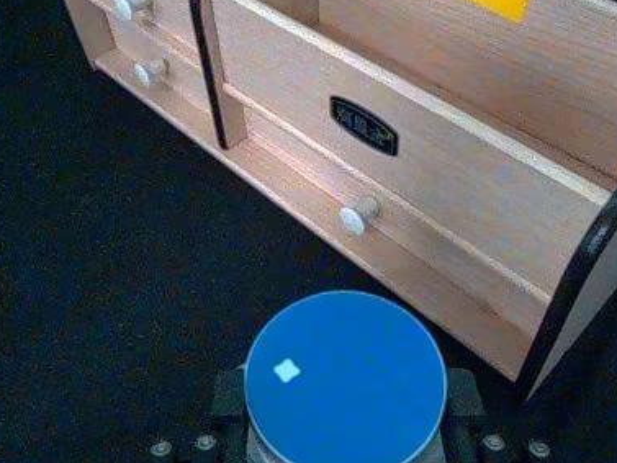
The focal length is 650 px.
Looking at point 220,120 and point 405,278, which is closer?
point 405,278

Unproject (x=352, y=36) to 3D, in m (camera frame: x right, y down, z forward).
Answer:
(0.020, -0.086, 0.281)

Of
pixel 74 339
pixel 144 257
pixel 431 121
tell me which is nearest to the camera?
pixel 431 121

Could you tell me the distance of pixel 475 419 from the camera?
148mm

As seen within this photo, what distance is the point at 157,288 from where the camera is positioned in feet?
0.86

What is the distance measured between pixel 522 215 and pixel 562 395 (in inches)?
3.03

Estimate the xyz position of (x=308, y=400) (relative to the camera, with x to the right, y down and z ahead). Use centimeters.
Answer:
(0.0, 3.8, 14.8)

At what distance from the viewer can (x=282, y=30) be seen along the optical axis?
21.7 centimetres

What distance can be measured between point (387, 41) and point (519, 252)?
0.380 feet

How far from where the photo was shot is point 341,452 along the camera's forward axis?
5.59 inches

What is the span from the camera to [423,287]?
0.25 meters

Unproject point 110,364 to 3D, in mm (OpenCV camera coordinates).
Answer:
(-74, 49, 244)

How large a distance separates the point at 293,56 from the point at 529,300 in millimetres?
114

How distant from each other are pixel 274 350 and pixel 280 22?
119 millimetres

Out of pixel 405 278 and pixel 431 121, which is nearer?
pixel 431 121

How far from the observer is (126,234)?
0.920 feet

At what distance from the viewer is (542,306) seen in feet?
0.69

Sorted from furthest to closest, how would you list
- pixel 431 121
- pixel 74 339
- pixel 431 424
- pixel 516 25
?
pixel 74 339
pixel 516 25
pixel 431 121
pixel 431 424

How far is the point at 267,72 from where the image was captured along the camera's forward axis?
24.0 cm

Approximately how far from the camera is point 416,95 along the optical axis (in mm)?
189

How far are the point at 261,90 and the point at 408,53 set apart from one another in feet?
0.21

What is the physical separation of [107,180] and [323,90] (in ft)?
0.42

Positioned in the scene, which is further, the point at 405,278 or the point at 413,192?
the point at 405,278
